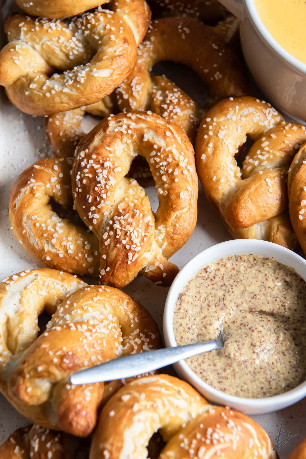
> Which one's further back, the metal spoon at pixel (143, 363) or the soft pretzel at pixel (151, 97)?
Between the soft pretzel at pixel (151, 97) and the metal spoon at pixel (143, 363), the one that lies farther from the camera is the soft pretzel.
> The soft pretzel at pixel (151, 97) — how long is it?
In real life, the soft pretzel at pixel (151, 97) is about 5.7 inches long.
